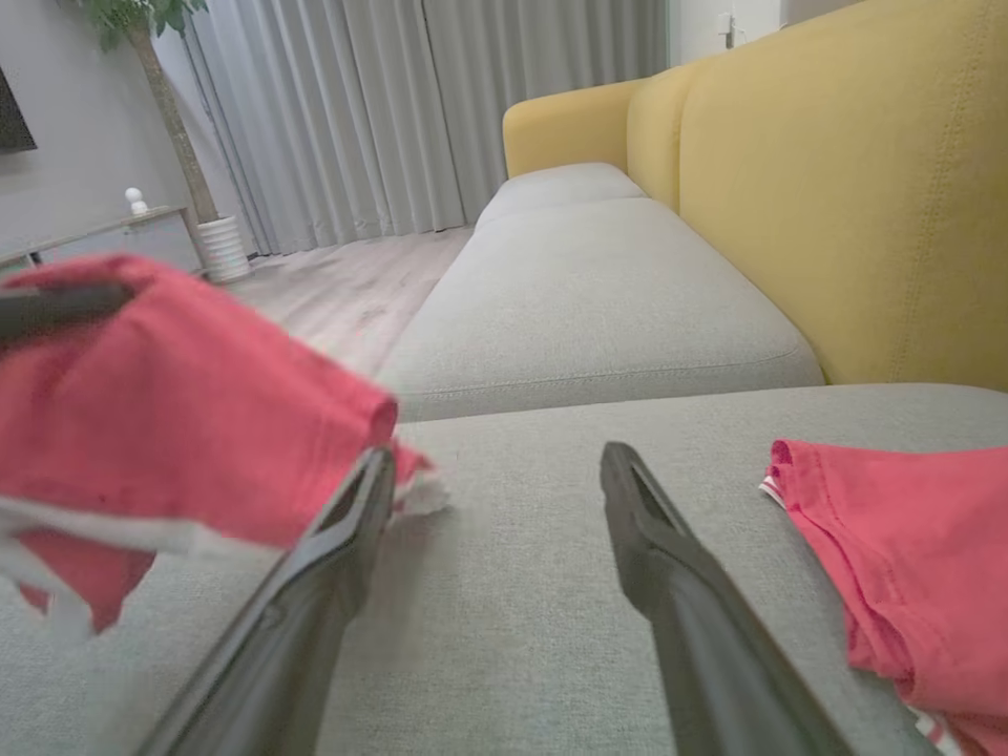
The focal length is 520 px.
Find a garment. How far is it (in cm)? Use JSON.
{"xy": [166, 432], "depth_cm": 20.1}
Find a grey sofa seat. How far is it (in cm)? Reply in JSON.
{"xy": [497, 663], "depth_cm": 24.3}
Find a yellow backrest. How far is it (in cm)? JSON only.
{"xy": [922, 176], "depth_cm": 44.5}
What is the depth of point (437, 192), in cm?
352.9
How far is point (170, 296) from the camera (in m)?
0.211
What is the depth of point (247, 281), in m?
3.142
